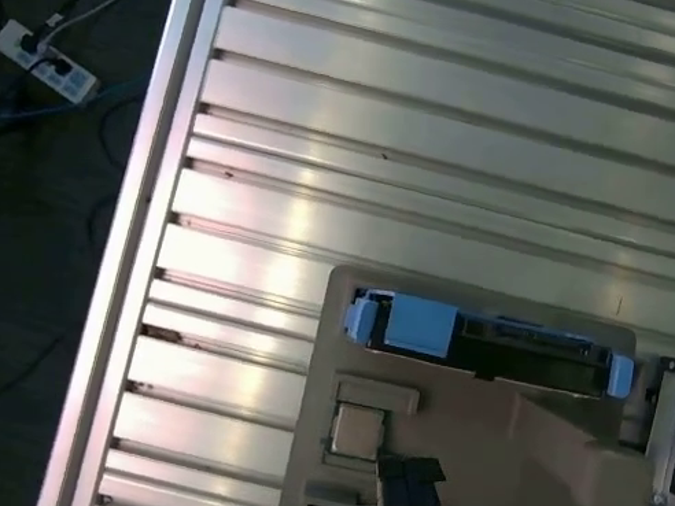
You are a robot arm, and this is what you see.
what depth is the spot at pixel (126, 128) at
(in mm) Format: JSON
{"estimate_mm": 1248}
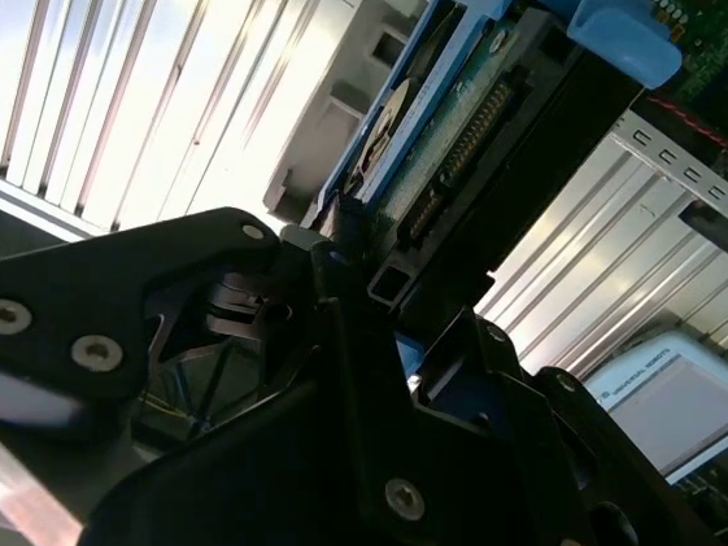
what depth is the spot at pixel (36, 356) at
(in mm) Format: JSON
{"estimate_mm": 65}
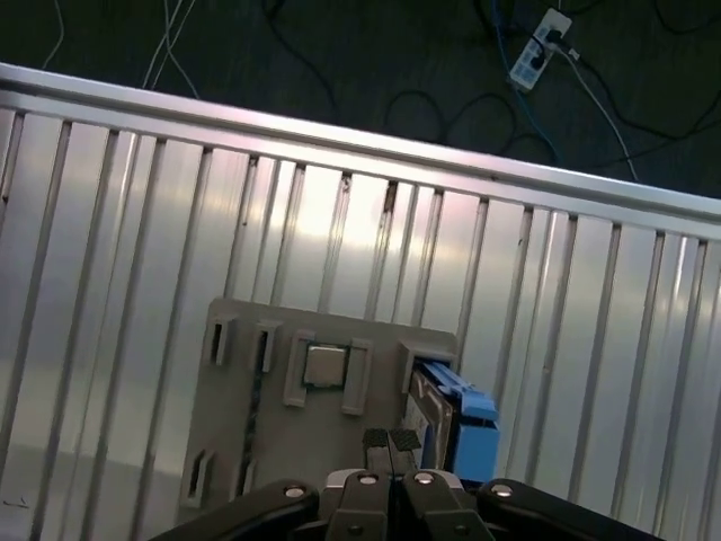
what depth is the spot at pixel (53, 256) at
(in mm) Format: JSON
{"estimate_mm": 369}
